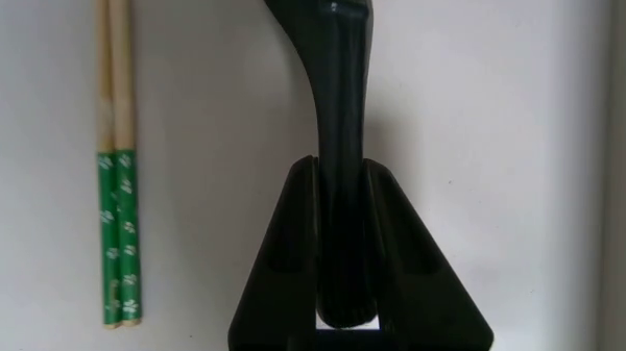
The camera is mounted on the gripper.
The spot at pixel [585, 340] is at a depth of 17.7 centimeters.
From where the picture was taken, the spot at pixel [614, 219] is about 16.0 centimeters away.
The estimated depth of the spot at pixel [605, 103] from the camera is 16.1 centimeters.
The distance between the camera and the spot at pixel [599, 208] comes out to 16.4 centimeters.
